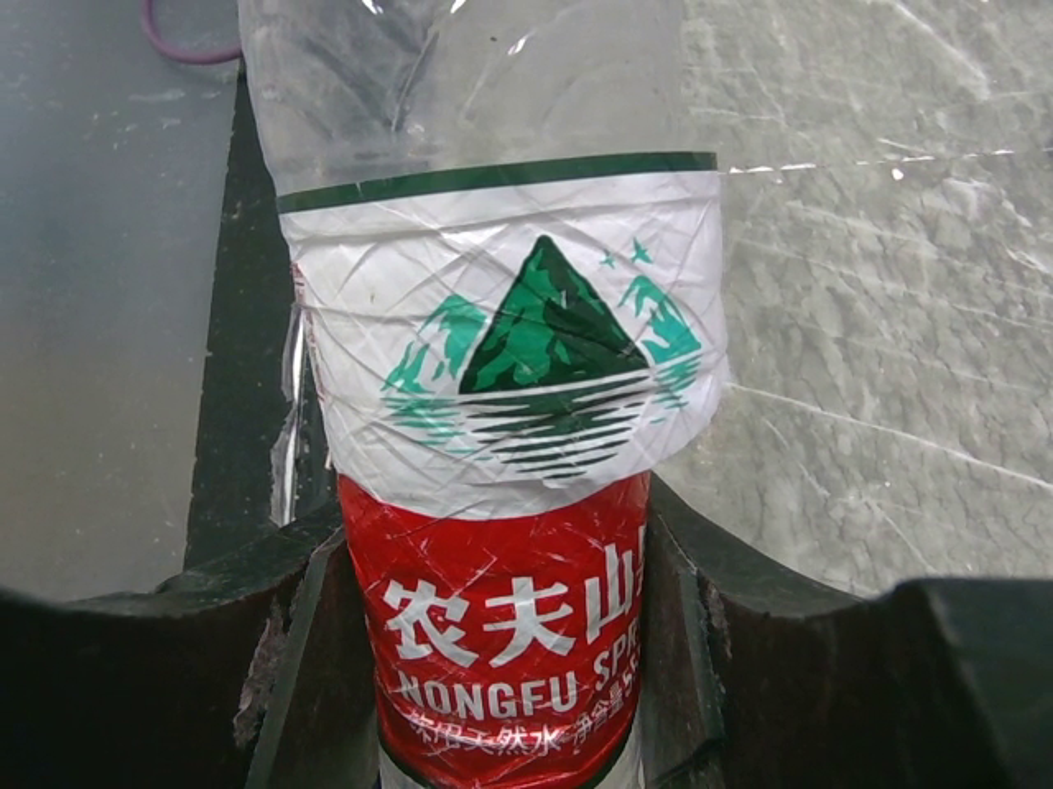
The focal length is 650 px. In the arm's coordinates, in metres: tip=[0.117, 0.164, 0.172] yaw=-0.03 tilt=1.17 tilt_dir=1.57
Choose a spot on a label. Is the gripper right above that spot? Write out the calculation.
Label: at (502, 620)
Going straight down, the gripper lands at: (515, 471)
Gap right in the image ≈ 0.007 m (as if seen from straight overhead; perspective puts the point's pixel left of the landing spot)
Gap up in the image ≈ -0.029 m
Image right, in the arm's axes = (cos(yaw), sin(yaw)) = (cos(-0.03), sin(-0.03)) = (1.000, -0.030)
Image up, in the arm's axes = (-sin(yaw), cos(yaw)) = (0.030, 1.000)
Move = gap right × image right + gap up × image up = 0.007 × (1.000, -0.030) + (-0.029) × (0.030, 1.000) = (0.006, -0.029) m
Target = tip + move = (0.117, 0.164) + (0.006, -0.029) = (0.123, 0.135) m
Distance to move = √(0.006² + (-0.029)²) = 0.030 m
Lined up (within 0.02 m)? 0.030 ≥ 0.02, so no
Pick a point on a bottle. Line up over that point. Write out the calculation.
Bottle: at (499, 209)
Going straight down, the gripper lands at: (515, 471)
Gap right in the image ≈ 0.010 m (as if seen from straight overhead; perspective puts the point's pixel left of the landing spot)
Gap up in the image ≈ 0.012 m
Image right, in the arm's axes = (cos(yaw), sin(yaw)) = (cos(-0.03), sin(-0.03)) = (1.000, -0.030)
Image up, in the arm's axes = (-sin(yaw), cos(yaw)) = (0.030, 1.000)
Move = gap right × image right + gap up × image up = 0.010 × (1.000, -0.030) + 0.012 × (0.030, 1.000) = (0.010, 0.012) m
Target = tip + move = (0.117, 0.164) + (0.010, 0.012) = (0.127, 0.176) m
Distance to move = √(0.010² + 0.012²) = 0.016 m
Lined up already (within 0.02 m)? 0.016 < 0.02, so yes
